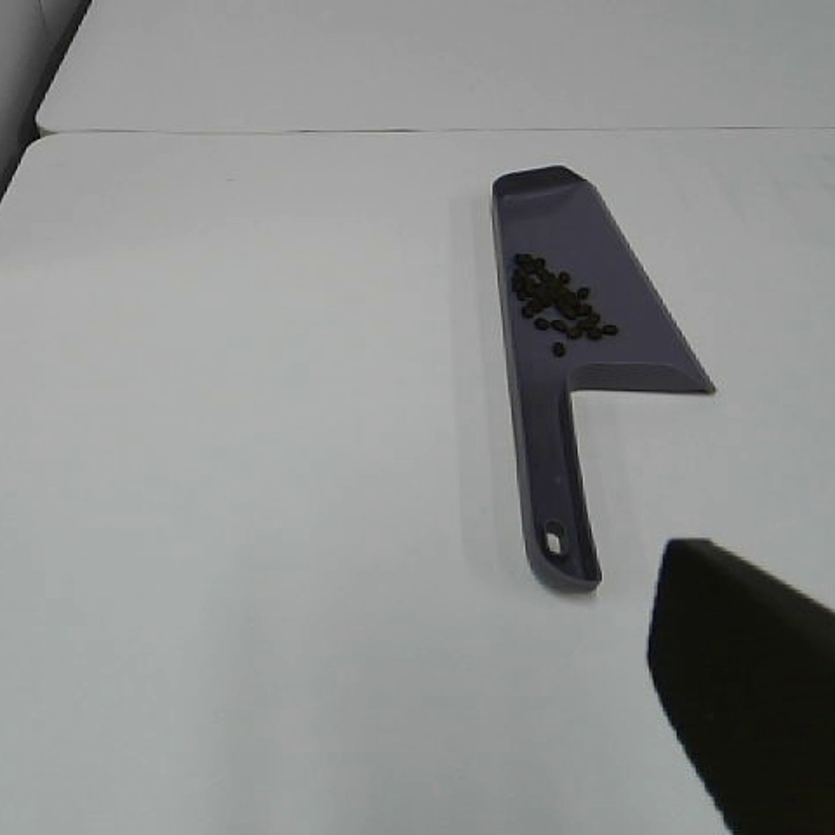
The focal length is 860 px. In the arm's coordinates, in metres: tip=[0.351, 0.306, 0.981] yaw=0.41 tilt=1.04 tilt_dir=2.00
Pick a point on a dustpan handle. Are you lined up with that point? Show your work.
Dustpan handle: pixel (562, 514)
Spot straight below the gripper: below the image
Gap right in the image ≈ 0.124 m
Gap up in the image ≈ 0.159 m
Image right, in the arm's axes = (cos(yaw), sin(yaw)) = (cos(0.41), sin(0.41)) = (0.917, 0.399)
Image up, in the arm's axes = (-sin(yaw), cos(yaw)) = (-0.399, 0.917)
Move = gap right × image right + gap up × image up = 0.124 × (0.917, 0.399) + 0.159 × (-0.399, 0.917) = (0.050, 0.195) m
New position = tip + move = (0.351, 0.306) + (0.050, 0.195) = (0.401, 0.501) m
Distance to move = √(0.050² + 0.195²) = 0.201 m
Lined up (within 0.02 m)? 0.201 ≥ 0.02, so no
